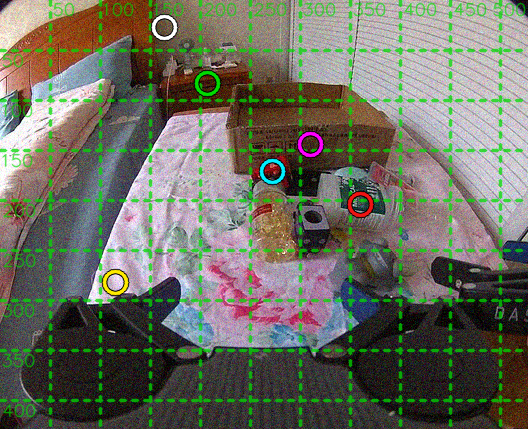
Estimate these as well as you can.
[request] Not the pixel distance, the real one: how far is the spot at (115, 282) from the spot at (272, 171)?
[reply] Roughly 23.6cm.
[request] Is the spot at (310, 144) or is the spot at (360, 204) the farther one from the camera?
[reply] The spot at (310, 144).
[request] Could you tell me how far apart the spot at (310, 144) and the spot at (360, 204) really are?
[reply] Roughly 12.1cm.
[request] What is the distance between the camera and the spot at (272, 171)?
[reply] Roughly 31.6cm.
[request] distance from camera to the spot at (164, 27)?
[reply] Roughly 104.1cm.
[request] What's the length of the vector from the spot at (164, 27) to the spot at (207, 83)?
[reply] Roughly 55.6cm.
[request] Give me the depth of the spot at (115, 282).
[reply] Roughly 23.6cm.
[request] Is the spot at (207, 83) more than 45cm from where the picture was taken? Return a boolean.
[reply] True
